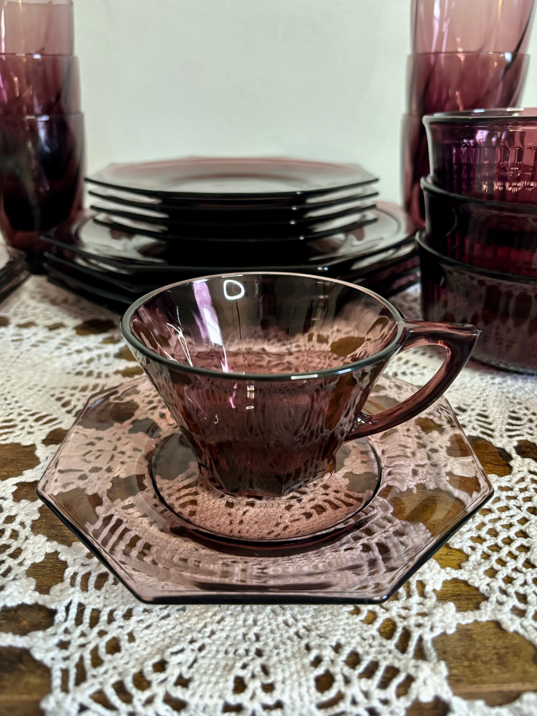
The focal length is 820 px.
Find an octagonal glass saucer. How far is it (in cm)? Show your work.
Position in the image: (262, 538)
Edge pixels: (36, 491), (477, 509)
Span in pixels = sqrt((477 - 36)^2 + (509 - 491)^2) = 441 px
Physical span ≈ 14.4 cm
Depth = focal length * physical span / span in pixels = 820 * 14.4 / 441 = 26.8 cm
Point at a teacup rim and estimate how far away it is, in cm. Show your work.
Position in the image: (261, 376)
Edge pixels: (122, 333), (403, 335)
Span in pixels = sqrt((403 - 122)^2 + (335 - 333)^2) = 281 px
Physical span ≈ 8.9 cm
Depth = focal length * physical span / span in pixels = 820 * 8.9 / 281 = 26.0 cm
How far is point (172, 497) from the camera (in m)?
0.278
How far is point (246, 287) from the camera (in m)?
0.335
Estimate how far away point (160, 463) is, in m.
0.298
